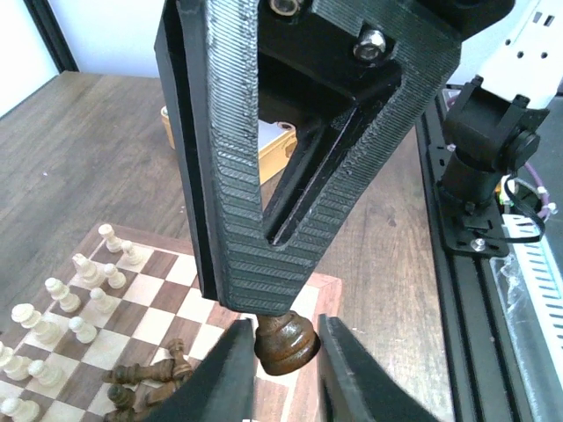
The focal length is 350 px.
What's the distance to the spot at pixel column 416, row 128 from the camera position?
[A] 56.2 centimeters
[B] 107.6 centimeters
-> A
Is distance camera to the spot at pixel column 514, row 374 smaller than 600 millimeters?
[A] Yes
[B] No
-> A
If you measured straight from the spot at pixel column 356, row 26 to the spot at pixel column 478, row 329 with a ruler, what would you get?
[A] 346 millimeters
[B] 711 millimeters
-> A
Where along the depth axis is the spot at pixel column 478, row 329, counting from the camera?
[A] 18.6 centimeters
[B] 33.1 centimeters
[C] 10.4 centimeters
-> B
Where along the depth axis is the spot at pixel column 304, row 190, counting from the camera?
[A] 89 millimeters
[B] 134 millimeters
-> A
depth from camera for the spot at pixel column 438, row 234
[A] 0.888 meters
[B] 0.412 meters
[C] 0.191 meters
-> B
